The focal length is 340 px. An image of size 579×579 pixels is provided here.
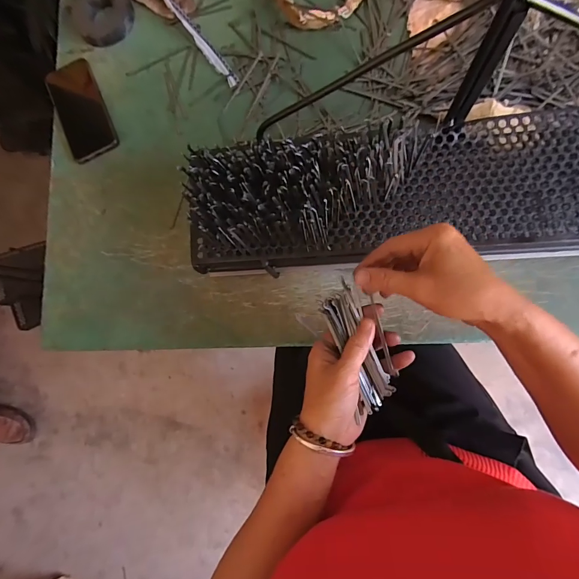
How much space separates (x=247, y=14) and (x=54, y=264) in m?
0.483

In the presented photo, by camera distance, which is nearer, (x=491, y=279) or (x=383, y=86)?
(x=491, y=279)

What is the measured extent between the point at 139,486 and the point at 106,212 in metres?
0.939

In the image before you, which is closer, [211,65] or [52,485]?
[211,65]

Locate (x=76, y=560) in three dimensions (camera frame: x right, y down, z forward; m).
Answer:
(-0.687, 0.874, 1.066)

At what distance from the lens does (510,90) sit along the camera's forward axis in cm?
46.0

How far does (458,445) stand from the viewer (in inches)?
15.89

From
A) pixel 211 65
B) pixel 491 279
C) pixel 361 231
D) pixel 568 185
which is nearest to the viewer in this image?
pixel 491 279

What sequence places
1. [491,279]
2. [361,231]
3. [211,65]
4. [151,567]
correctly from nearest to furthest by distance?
1. [491,279]
2. [361,231]
3. [211,65]
4. [151,567]

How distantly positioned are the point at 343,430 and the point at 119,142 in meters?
0.536

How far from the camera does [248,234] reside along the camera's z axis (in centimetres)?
39.6

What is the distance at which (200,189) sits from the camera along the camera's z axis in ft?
1.249

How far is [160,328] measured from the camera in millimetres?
485

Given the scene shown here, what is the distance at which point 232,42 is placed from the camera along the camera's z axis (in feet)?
1.799

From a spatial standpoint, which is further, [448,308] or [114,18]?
[114,18]

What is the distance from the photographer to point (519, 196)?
0.465 m

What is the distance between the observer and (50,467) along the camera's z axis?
1114 millimetres

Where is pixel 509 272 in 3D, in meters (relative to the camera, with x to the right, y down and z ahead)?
(0.277, -0.021, 0.434)

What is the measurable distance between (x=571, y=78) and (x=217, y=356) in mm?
995

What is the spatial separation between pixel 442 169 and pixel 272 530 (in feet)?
1.558

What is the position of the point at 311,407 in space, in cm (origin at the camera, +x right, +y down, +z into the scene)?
(2.0, 10.6, 30.3)

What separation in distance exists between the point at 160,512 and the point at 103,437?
0.306 m

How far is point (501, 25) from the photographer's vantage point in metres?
0.267
